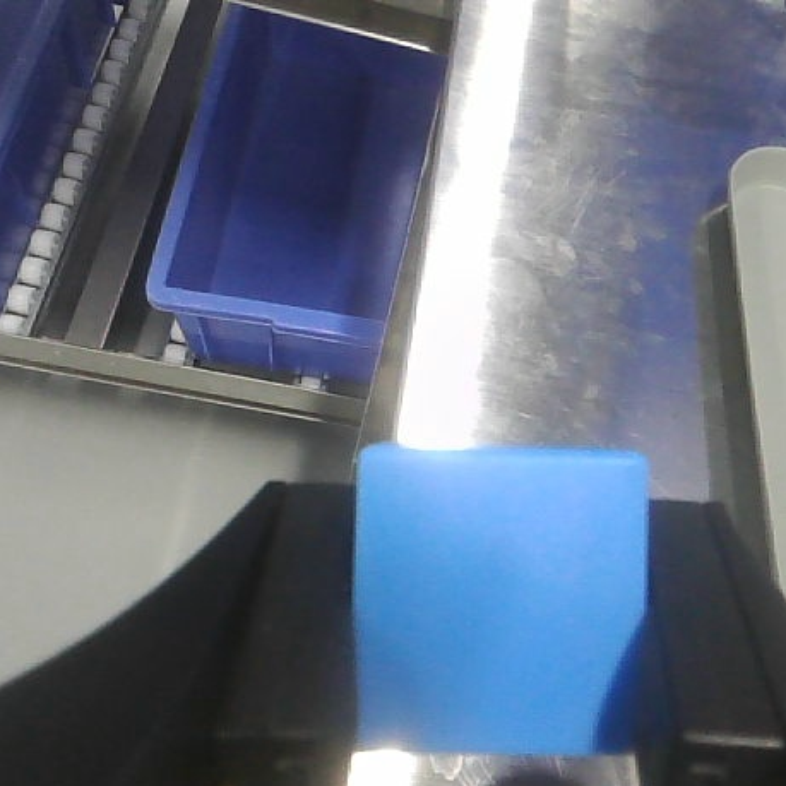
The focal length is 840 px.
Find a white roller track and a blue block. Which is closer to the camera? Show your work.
White roller track: at (62, 208), depth ≈ 95.6 cm
Blue block: at (502, 600), depth ≈ 9.7 cm
Depths: 9.7 < 95.6
Closer to the camera: blue block
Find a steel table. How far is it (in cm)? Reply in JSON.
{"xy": [579, 189], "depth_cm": 37.8}
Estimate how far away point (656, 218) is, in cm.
37.8
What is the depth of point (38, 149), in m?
0.901
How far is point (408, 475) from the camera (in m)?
0.096
